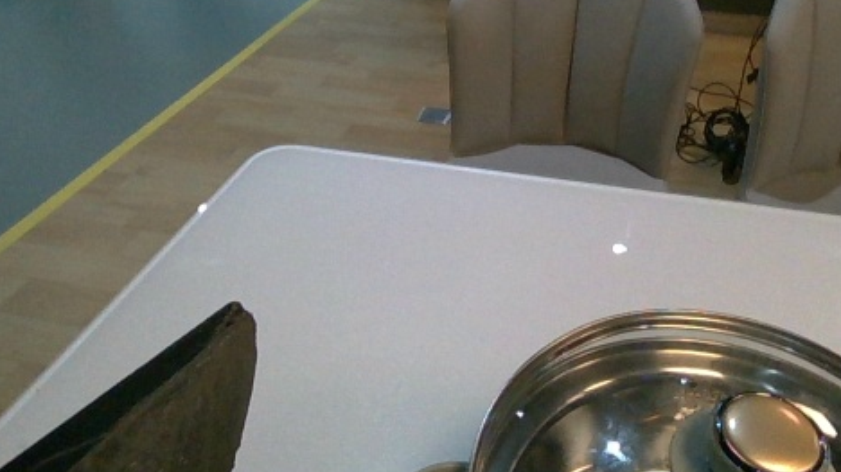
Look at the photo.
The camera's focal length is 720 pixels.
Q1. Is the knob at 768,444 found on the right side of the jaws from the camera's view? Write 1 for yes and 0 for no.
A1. 1

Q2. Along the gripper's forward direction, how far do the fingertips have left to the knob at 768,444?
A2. 11.1 cm

